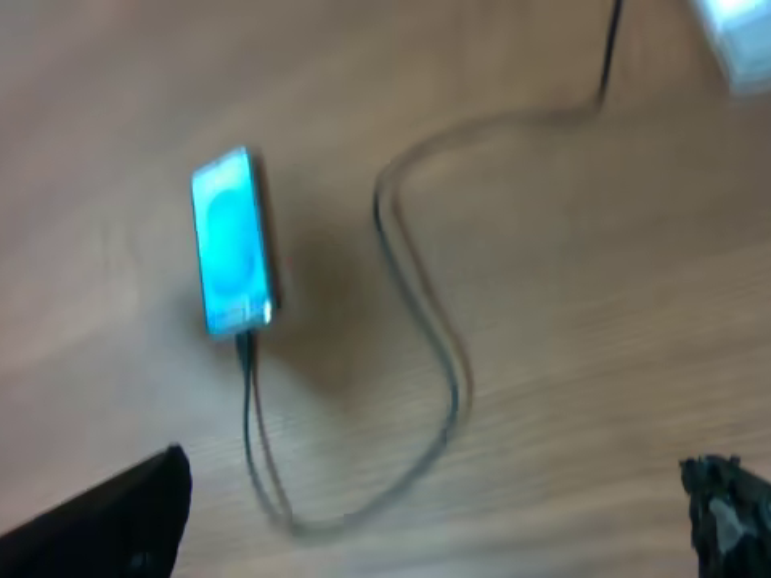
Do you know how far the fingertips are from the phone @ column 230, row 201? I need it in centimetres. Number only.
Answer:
38.8
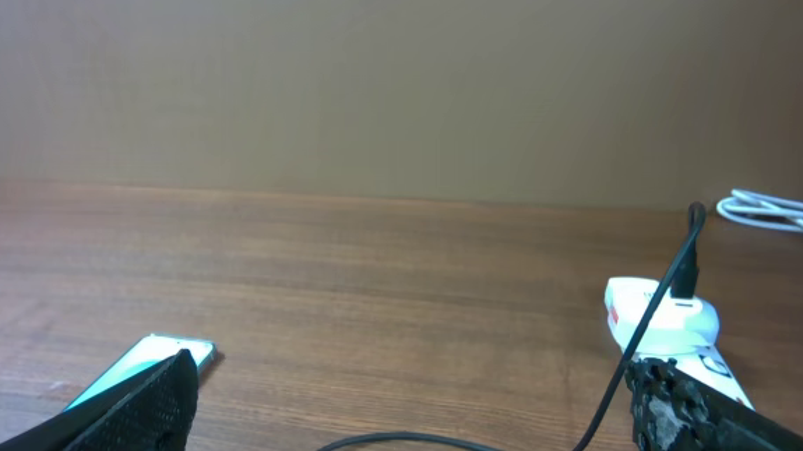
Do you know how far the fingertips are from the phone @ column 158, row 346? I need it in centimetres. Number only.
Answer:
34.3
